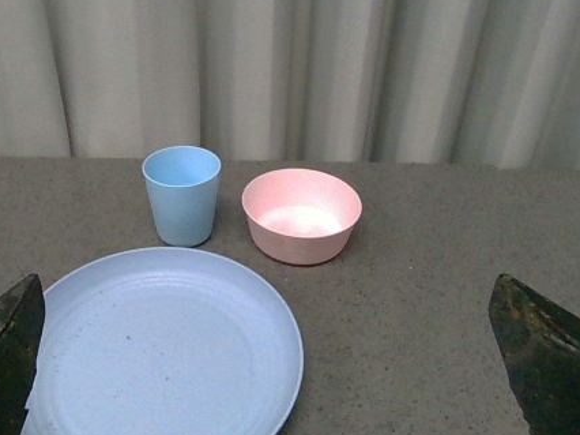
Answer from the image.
If this photo were flipped top-to-bottom, on which side would the blue cup appear, right or left?
(1) left (2) right

1

If the camera had to dodge the light blue plate located at x=170, y=374, which way should it dodge, right or left?
(1) left (2) right

2

To slip past the blue cup without contact, should the gripper travel along the left or right part of the frame?
(1) left (2) right

2

